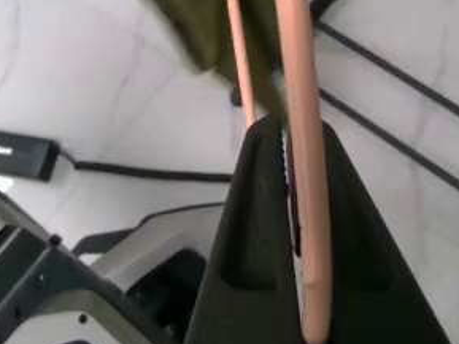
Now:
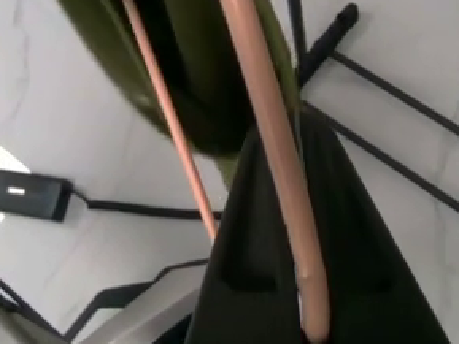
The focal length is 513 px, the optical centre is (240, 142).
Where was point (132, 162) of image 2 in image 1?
[119, 125]
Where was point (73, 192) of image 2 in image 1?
[60, 153]
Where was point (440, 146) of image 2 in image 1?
[419, 112]
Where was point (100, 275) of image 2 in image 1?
[85, 228]
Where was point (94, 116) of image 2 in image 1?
[82, 81]
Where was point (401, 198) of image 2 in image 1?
[381, 162]
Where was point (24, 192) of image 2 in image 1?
[11, 152]
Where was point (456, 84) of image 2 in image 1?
[435, 54]
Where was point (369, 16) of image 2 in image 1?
out of view
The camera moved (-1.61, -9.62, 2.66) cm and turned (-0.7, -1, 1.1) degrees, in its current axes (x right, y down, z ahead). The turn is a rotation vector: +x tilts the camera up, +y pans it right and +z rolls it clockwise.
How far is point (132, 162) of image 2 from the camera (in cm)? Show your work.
In image 1: (119, 125)
Lens distortion: small
With the camera's turn undone = (119, 125) rotated by (0.7, 1, -1.1) degrees = (128, 121)
Disparity in y = 121 - 162 = -41 px
Pixels from centre = 121 - 142 = -21 px
Depth = (focal length * move down - pixels from centre * move ahead) / disparity = (513 * (-9.62) - (-21) * 2.66) / (-41) = (-4935.06 - (-55.86)) / (-41) = -4879.2 / (-41) = 119.0 cm
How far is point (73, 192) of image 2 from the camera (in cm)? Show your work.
In image 1: (60, 153)
Lens distortion: small
With the camera's turn undone = (60, 153) rotated by (0.7, 1, -1.1) degrees = (70, 150)
Disparity in y = 150 - 192 = -42 px
Pixels from centre = 150 - 142 = 8 px
Depth = (focal length * move down - pixels from centre * move ahead) / disparity = (513 * (-9.62) - 8 * 2.66) / (-42) = (-4935.06 - 21.28) / (-42) = -4956.34 / (-42) = 118.0 cm
